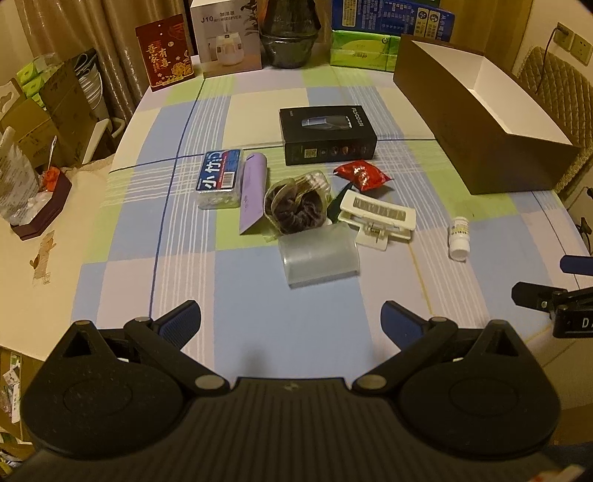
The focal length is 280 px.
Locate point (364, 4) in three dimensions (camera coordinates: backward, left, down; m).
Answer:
(-0.409, -0.153, -0.482)

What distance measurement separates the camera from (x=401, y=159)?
38.2cm

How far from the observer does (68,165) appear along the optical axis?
84.2 cm

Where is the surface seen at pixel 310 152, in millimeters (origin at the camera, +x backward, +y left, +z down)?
(-358, -26, -113)

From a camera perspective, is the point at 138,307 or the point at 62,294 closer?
the point at 138,307

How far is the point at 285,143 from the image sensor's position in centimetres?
34.0

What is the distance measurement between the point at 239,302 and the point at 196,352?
0.067 m

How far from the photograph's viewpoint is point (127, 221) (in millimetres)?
328

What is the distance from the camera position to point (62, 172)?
80.3 centimetres

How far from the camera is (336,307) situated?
0.862 feet

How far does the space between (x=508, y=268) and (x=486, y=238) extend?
0.052m

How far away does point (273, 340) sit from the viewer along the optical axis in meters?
0.246

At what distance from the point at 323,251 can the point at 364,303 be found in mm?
67

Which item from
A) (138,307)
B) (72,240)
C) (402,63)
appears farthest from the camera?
(72,240)

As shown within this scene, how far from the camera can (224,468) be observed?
35mm

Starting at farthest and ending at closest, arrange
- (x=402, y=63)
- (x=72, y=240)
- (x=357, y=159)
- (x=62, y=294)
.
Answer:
(x=72, y=240) > (x=62, y=294) > (x=402, y=63) > (x=357, y=159)

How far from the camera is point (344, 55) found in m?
0.519

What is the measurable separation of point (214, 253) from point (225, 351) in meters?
0.111

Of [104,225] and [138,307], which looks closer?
[138,307]

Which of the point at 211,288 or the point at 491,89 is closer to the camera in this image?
the point at 211,288

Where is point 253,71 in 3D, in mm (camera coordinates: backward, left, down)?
(-540, 84, -371)

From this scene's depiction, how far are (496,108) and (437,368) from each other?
26.92 inches

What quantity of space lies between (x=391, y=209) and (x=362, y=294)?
101mm
